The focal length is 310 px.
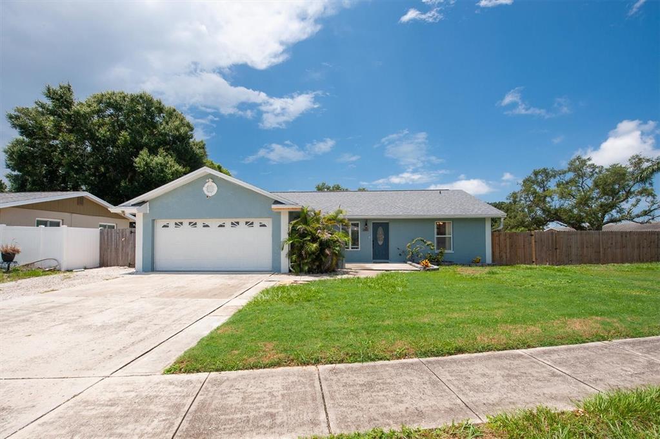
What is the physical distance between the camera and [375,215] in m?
15.8

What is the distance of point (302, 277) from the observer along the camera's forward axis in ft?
36.7

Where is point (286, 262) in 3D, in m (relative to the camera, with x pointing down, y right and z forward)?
(1.71, -1.76, 12.52)

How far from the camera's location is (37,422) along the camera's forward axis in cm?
272

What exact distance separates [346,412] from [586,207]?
33908 millimetres

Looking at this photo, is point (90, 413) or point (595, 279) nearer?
point (90, 413)

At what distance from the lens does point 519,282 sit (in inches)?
366

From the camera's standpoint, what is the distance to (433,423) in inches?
102

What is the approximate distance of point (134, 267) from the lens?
14680mm

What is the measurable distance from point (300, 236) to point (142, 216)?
22.9 ft

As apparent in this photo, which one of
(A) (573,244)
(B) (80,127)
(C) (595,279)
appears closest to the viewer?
(C) (595,279)

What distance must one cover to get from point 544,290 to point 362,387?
7.01 m

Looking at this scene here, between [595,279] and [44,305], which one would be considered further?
[595,279]

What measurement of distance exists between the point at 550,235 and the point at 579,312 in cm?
1167

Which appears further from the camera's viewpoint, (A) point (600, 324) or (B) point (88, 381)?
(A) point (600, 324)

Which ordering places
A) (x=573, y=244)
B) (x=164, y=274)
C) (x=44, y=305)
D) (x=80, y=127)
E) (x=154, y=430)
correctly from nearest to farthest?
1. (x=154, y=430)
2. (x=44, y=305)
3. (x=164, y=274)
4. (x=573, y=244)
5. (x=80, y=127)

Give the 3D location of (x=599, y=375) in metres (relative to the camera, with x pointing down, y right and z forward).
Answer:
(1.69, 2.92, 3.38)

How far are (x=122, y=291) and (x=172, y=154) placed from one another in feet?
61.3

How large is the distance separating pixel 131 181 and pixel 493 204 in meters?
45.1

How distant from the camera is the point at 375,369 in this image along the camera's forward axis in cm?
360

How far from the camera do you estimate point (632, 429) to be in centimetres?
245

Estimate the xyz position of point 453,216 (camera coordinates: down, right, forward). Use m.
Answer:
(-0.13, 6.11, 15.41)

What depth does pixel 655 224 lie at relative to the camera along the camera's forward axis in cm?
3098
